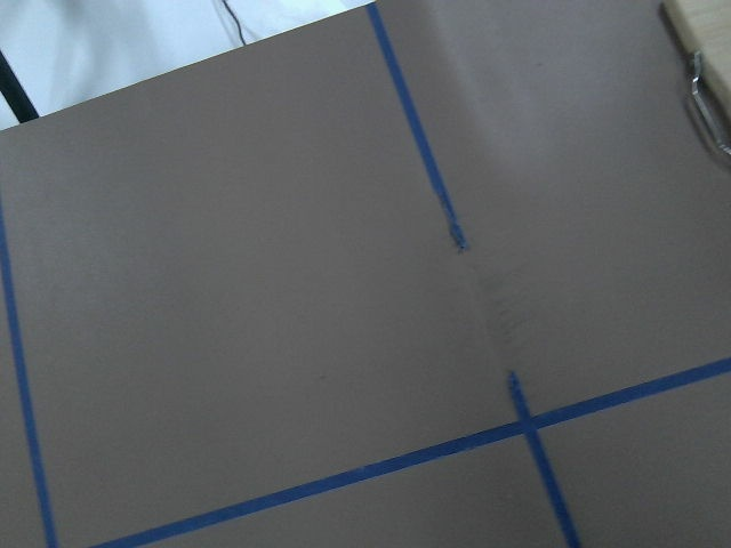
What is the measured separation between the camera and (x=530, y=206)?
1.461ft

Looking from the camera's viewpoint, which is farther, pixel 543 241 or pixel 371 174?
pixel 371 174

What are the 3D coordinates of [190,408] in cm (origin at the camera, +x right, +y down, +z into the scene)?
(-14.9, 11.1, 45.0)

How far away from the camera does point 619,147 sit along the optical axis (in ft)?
1.460

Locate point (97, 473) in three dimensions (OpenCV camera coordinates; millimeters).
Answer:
(-228, 167, 450)

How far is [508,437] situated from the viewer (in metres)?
0.412

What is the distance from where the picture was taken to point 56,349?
0.477m

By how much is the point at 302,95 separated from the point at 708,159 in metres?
0.353

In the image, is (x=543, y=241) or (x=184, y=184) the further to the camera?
(x=184, y=184)

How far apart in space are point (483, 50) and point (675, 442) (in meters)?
0.361

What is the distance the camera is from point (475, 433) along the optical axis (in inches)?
16.37

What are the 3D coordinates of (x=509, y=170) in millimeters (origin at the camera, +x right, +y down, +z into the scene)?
(123, -91, 454)

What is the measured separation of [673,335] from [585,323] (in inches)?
2.58

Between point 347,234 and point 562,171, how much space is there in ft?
0.620

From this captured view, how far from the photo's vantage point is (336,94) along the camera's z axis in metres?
0.490

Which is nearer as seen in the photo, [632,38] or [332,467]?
[332,467]

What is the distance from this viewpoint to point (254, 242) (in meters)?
0.472

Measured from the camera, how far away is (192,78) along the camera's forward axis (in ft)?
1.687

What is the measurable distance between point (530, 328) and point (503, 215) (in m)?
0.097

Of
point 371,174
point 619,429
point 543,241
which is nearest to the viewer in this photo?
point 619,429

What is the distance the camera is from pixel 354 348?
441 mm

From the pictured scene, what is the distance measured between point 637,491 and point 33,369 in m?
0.513

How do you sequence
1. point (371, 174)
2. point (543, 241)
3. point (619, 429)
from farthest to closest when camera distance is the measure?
1. point (371, 174)
2. point (543, 241)
3. point (619, 429)
